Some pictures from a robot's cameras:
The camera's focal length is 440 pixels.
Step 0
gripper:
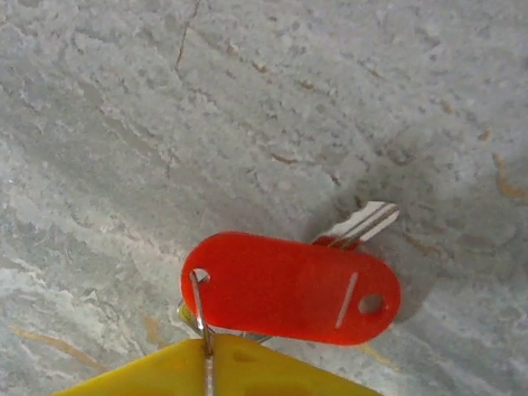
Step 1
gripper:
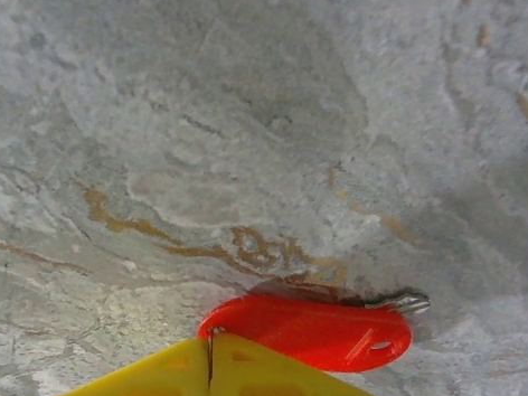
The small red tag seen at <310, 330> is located 2.3 cm from the end effector's fingertips.
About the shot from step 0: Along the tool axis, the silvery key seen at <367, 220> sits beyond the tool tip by 1.5 cm.
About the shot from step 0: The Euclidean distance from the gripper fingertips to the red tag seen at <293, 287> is 2.3 cm.
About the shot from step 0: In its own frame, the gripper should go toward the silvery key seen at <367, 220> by 3.5 cm right and 2.5 cm up.
